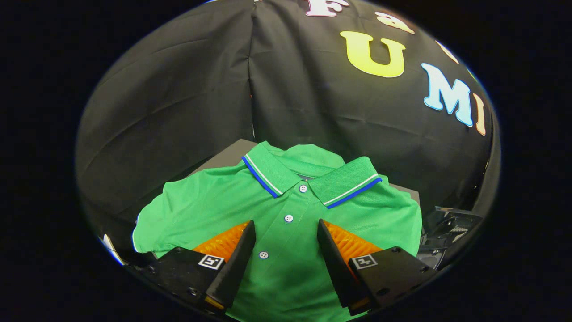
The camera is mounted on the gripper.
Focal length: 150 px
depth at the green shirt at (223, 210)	16 cm
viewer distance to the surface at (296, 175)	19 cm
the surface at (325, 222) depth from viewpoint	14 cm
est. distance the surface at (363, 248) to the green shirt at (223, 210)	15 cm
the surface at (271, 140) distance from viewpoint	87 cm
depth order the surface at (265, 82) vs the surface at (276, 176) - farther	the surface at (265, 82)
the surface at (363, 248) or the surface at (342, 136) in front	the surface at (363, 248)
